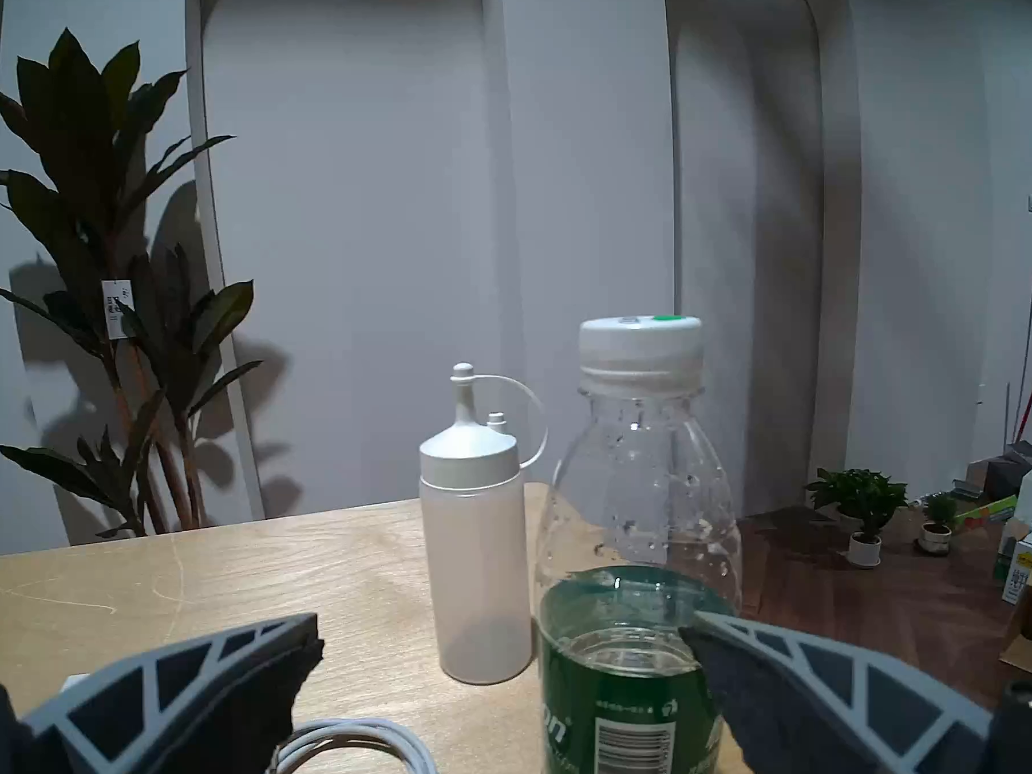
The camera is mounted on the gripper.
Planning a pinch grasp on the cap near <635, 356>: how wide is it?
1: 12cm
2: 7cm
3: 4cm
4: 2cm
4
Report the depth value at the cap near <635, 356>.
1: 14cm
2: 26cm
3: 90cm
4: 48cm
1
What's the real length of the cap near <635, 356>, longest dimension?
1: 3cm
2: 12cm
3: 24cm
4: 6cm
1
